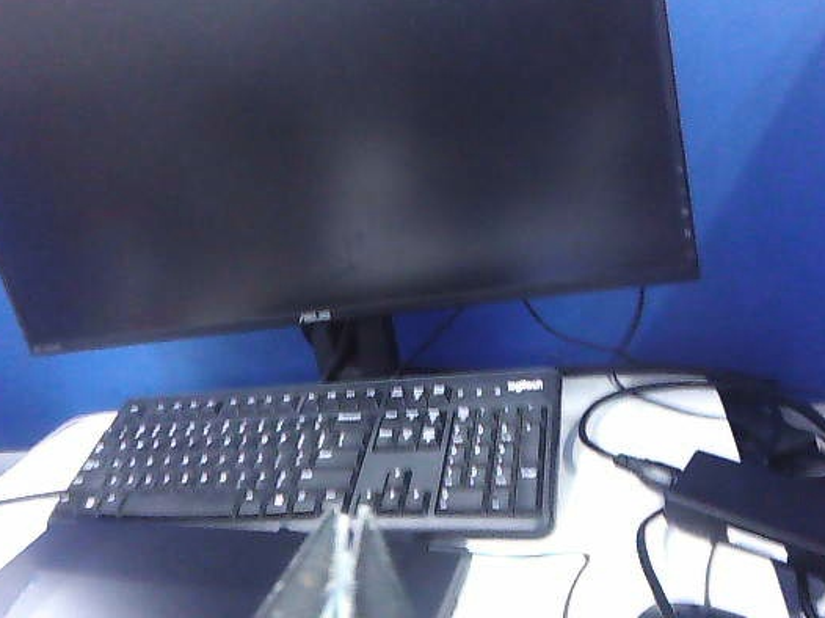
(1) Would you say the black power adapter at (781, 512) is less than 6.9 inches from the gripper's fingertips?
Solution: Nope.
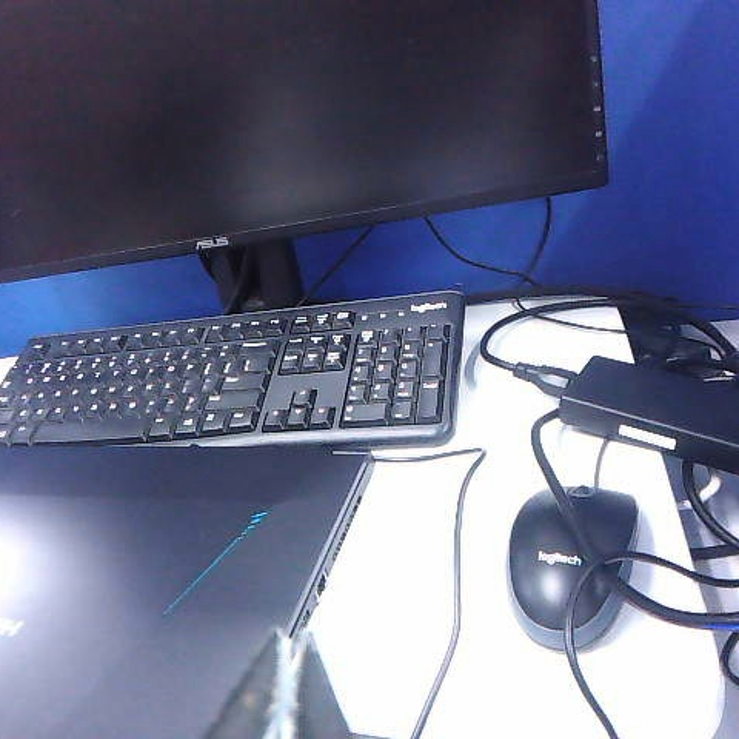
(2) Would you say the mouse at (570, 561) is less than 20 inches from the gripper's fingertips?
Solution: Yep.
